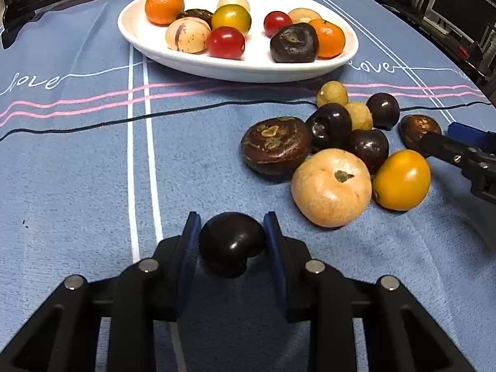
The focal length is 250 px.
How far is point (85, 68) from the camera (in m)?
0.207
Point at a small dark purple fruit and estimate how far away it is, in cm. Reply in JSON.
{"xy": [231, 246], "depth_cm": 10.2}
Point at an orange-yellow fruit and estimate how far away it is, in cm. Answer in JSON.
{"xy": [401, 179], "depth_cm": 12.4}
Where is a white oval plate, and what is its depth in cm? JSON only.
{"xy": [149, 45], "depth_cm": 16.9}
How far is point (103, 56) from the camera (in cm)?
22.1
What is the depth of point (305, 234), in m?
0.127
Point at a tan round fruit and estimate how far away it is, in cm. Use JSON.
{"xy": [330, 187], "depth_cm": 11.7}
